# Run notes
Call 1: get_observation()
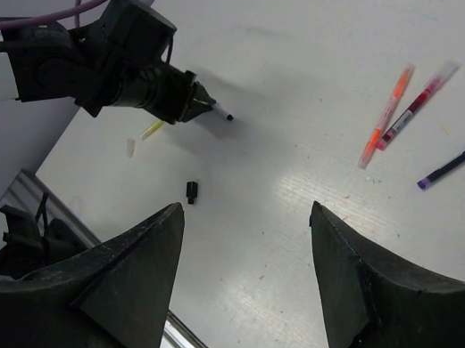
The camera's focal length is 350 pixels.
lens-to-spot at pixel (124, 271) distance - 88 mm
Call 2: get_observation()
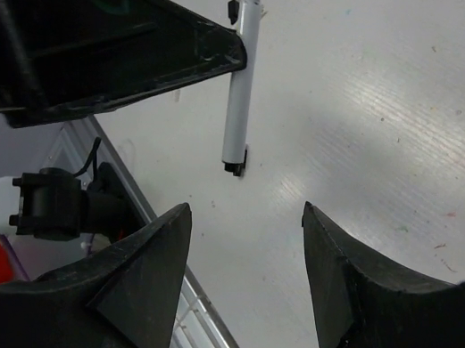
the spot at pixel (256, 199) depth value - 403 mm
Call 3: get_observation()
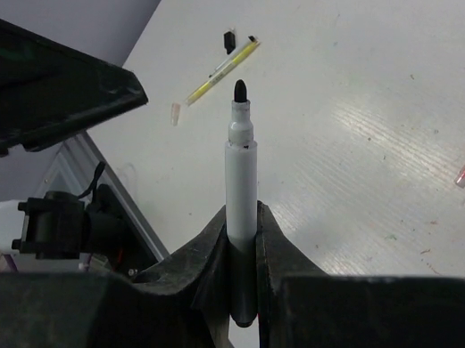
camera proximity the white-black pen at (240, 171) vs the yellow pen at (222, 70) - The white-black pen
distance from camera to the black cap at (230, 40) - 508 mm
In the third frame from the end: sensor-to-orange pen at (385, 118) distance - 426 mm
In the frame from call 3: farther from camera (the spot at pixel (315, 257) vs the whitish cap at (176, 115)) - The whitish cap at (176, 115)
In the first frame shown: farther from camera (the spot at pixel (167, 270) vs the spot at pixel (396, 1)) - The spot at pixel (396, 1)
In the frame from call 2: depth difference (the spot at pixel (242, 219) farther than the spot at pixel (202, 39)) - 271 mm
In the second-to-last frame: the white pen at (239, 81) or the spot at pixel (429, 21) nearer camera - The white pen at (239, 81)
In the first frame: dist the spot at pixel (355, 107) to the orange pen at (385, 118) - 45 mm
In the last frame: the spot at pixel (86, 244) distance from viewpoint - 509 mm
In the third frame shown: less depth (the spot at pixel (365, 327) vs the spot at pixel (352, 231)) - The spot at pixel (365, 327)
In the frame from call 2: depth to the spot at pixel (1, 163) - 730 mm
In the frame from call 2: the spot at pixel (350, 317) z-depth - 71 mm
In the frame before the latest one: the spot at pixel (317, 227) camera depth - 113 mm
